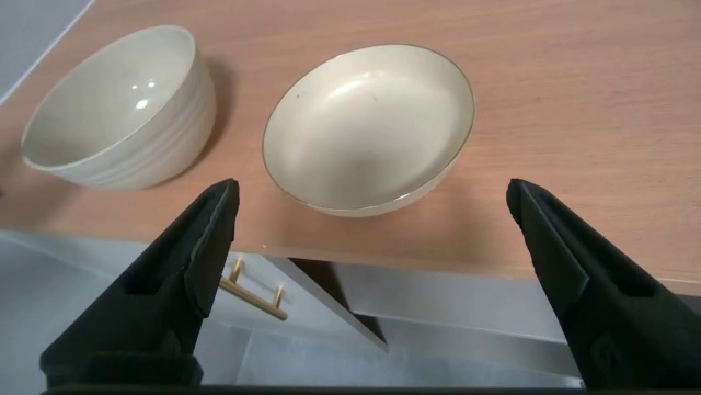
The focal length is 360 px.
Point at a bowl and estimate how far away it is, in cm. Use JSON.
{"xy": [368, 130], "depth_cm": 28.1}
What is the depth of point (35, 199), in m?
0.360
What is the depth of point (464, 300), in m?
0.543
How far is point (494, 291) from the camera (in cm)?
53.4
